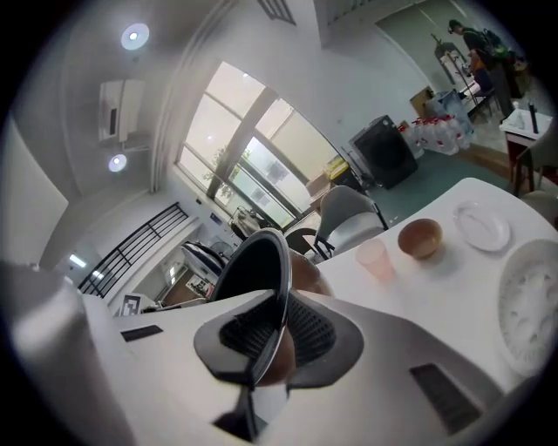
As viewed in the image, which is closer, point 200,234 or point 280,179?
point 280,179

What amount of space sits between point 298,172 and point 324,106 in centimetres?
160.6

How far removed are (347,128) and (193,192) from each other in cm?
510.7

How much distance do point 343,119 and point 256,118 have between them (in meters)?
2.023

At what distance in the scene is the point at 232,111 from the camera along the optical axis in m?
2.702

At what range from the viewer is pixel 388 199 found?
157.1 centimetres

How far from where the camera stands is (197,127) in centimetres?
320.1

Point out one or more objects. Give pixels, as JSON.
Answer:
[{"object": "steamer tray", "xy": [532, 306]}]

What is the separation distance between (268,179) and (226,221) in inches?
91.11

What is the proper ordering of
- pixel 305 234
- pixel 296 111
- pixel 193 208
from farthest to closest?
pixel 193 208
pixel 296 111
pixel 305 234

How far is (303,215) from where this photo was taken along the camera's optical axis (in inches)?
154.25

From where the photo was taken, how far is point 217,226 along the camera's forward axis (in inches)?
199.59

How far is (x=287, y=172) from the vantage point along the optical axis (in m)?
3.319

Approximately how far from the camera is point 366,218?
913 millimetres

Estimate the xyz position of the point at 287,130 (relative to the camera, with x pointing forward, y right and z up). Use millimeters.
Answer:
(2711, 153, 2294)

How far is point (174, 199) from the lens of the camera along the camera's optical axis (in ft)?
16.096

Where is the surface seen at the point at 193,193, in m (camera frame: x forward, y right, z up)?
(4.404, -3.314, 1.273)

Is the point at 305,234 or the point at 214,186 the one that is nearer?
the point at 305,234
